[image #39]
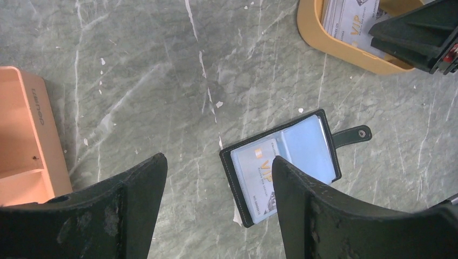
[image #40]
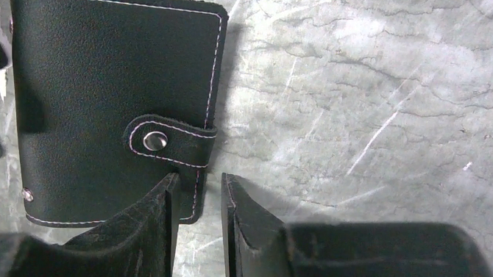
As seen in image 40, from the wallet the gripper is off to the right.
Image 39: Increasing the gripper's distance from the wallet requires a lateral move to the left.
